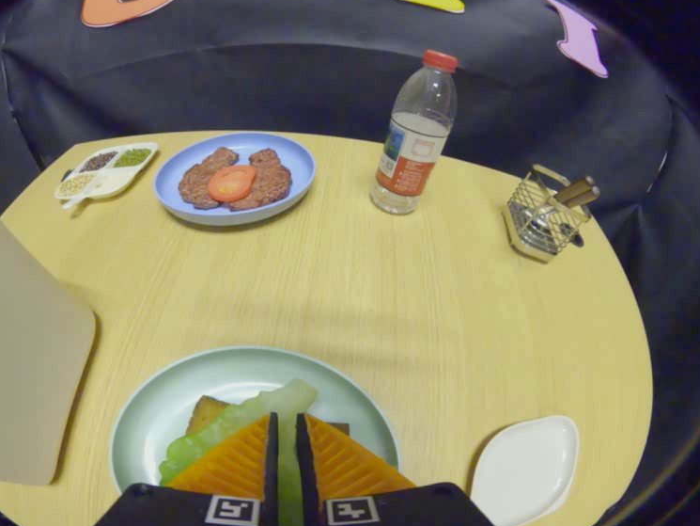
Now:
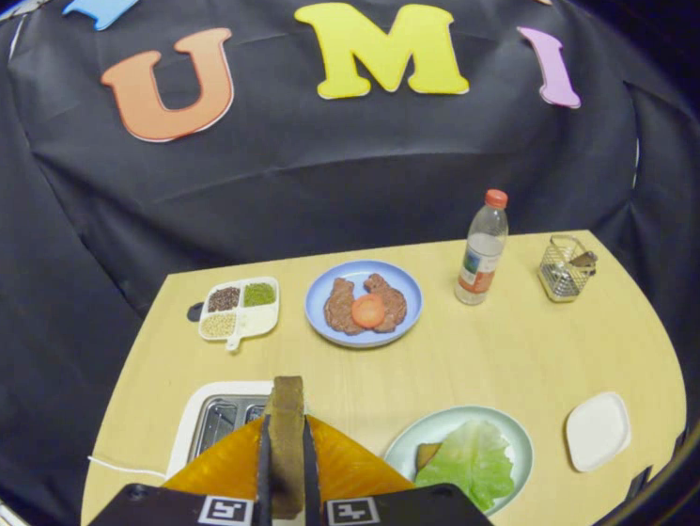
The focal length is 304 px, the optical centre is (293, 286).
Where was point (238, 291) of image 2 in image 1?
[116, 154]
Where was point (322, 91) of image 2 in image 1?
out of view
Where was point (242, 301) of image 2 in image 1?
[112, 163]
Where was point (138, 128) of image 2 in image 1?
[91, 18]
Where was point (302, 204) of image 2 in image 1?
[227, 83]
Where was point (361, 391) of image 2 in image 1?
[168, 282]
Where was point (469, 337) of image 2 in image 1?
[365, 247]
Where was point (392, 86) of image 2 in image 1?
out of view
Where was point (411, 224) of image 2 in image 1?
[355, 125]
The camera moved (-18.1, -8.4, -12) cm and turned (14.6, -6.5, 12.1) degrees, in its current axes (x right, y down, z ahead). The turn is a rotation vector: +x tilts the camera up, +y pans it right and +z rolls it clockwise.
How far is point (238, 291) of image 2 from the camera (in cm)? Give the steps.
In image 1: (116, 154)
Lens distortion: too large to triangulate
Depth by eye ≈ 61.0 cm
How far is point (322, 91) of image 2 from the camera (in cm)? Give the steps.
In image 1: out of view, so can't triangulate
Depth by eye ≈ 53.4 cm
